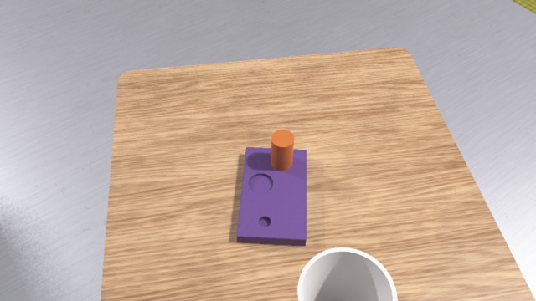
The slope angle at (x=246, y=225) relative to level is 0°.
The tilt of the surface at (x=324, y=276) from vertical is 6°.
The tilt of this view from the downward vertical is 38°.
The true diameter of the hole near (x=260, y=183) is 2.6cm.
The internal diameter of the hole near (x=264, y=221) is 1.2cm.
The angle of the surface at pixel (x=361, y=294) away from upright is 6°.
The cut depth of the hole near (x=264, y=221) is 0.6cm.
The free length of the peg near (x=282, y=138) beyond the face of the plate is 4.0cm.
